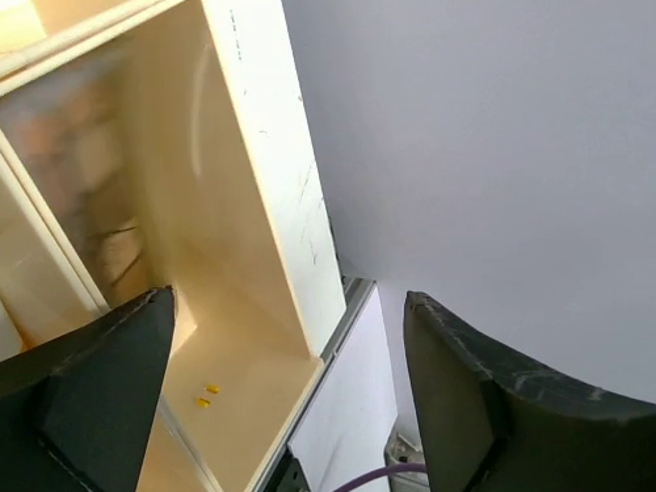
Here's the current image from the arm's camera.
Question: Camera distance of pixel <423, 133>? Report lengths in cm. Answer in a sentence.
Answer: It's about 38.8 cm away.

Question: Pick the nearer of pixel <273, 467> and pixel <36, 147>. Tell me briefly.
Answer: Pixel <36, 147>, I think.

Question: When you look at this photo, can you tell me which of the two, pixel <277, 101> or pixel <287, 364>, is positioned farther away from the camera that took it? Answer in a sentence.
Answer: It would be pixel <277, 101>.

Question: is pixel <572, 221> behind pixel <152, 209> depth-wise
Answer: yes

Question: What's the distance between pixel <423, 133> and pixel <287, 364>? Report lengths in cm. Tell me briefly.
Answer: 22.6 cm

